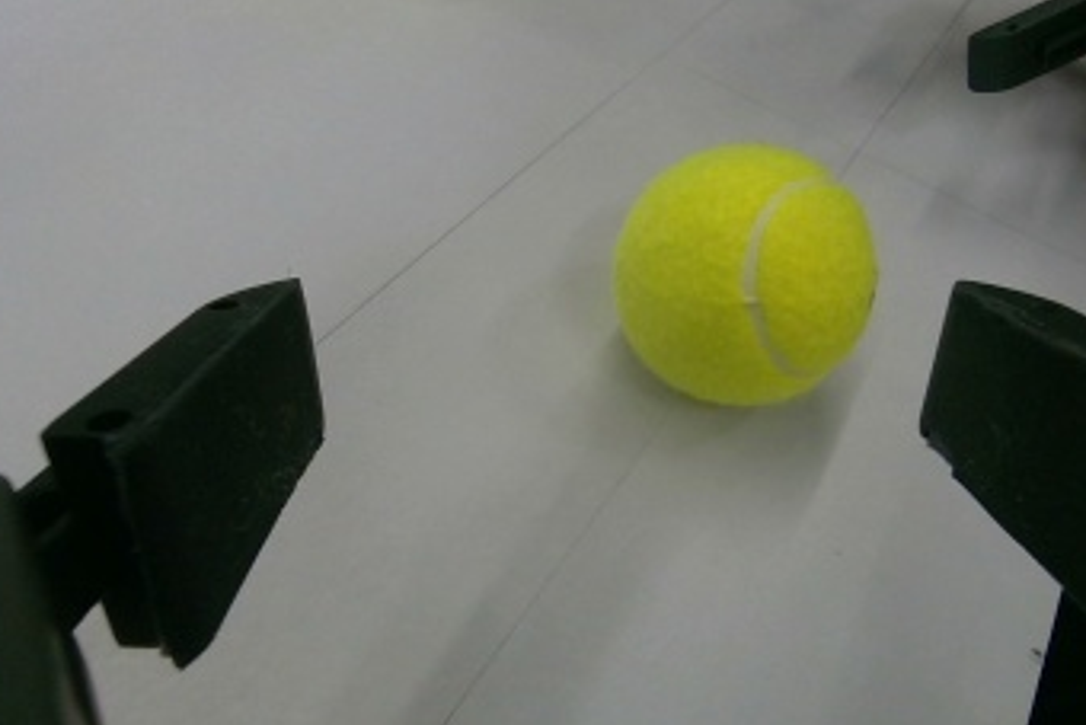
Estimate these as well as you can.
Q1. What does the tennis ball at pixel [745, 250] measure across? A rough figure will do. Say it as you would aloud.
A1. Sixty-two millimetres

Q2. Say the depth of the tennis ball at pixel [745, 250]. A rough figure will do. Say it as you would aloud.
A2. One hundred fifty-two millimetres

